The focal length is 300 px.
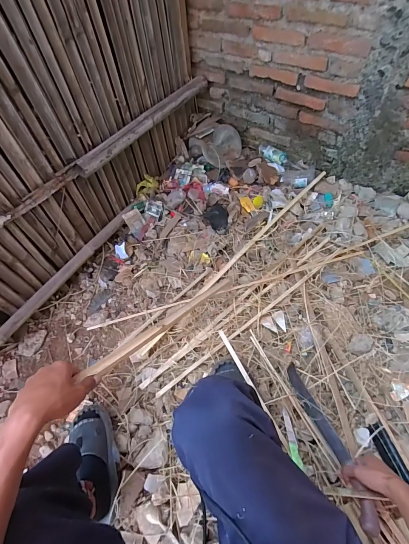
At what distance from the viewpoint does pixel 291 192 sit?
1.370 metres

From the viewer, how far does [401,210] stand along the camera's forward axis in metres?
1.278

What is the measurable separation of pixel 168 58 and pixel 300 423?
4.746ft

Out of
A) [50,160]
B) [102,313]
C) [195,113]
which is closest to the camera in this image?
[50,160]

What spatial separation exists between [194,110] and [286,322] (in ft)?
3.984

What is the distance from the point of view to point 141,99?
1.210 m

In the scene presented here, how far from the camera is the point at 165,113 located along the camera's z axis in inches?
51.24

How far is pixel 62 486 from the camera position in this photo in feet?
1.576

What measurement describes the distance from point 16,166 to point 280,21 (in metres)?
1.081

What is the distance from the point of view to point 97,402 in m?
0.965

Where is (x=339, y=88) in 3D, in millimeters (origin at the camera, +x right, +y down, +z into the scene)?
(518, -704, 1156)

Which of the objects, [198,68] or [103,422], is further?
[198,68]

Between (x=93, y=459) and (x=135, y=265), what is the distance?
69.3cm

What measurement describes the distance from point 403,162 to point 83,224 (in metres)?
1.326

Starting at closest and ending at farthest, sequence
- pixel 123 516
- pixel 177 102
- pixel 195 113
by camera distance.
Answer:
pixel 123 516
pixel 177 102
pixel 195 113

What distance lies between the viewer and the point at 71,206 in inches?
43.95

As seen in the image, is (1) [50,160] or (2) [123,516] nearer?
(2) [123,516]

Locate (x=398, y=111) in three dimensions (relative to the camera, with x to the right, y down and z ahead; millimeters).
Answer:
(722, -598, 1123)

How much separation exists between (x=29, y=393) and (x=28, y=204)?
0.758 metres

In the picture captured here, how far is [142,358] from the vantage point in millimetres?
1022

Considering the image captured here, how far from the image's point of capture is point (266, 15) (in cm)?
114.2

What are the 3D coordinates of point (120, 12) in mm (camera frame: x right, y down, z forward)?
(-278, -860, 997)
